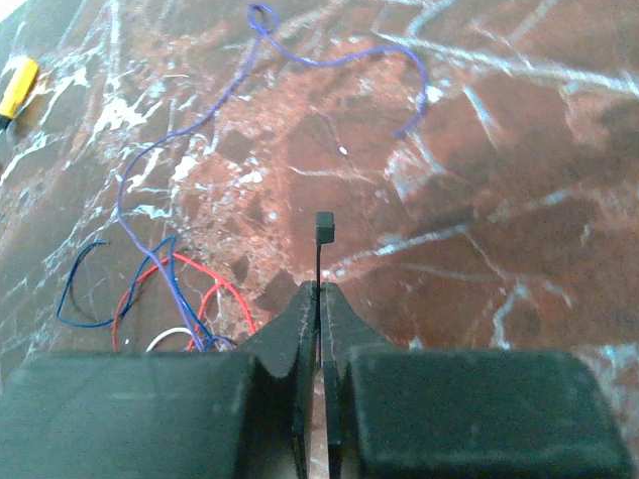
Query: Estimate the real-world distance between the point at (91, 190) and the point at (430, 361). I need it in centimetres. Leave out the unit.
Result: 36.4
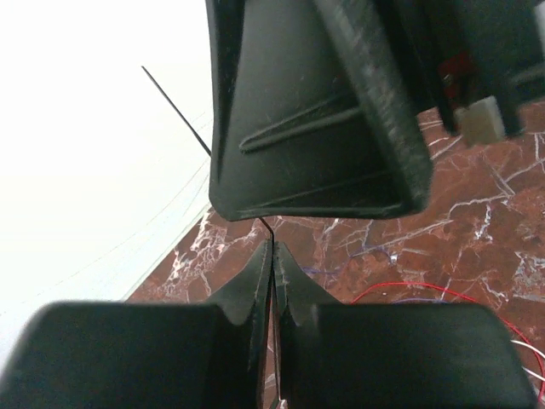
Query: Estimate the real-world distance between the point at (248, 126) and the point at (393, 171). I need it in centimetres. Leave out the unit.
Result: 4.5
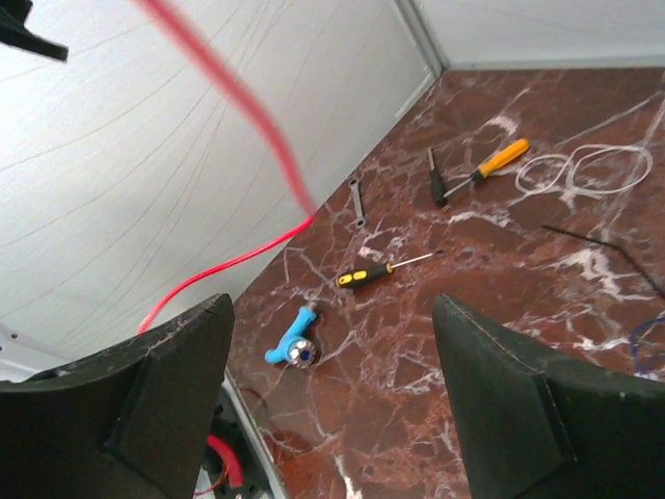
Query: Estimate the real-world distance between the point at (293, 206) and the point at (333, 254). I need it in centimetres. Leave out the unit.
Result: 19.4
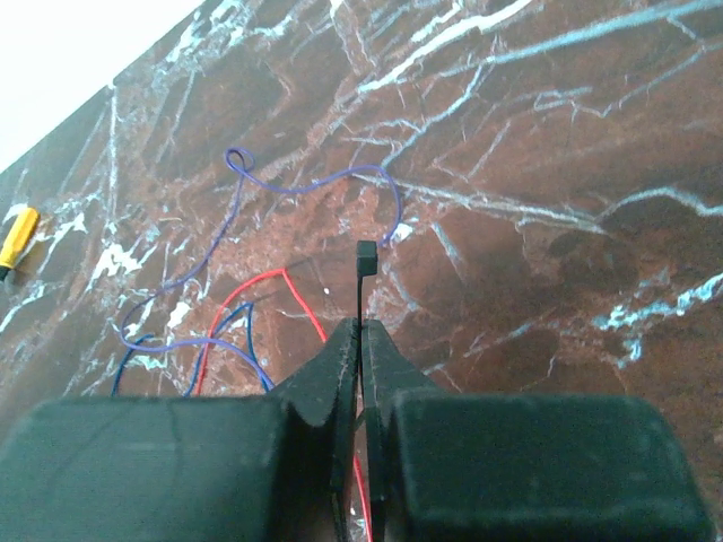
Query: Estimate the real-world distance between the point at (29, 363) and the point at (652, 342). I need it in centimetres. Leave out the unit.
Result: 47.1
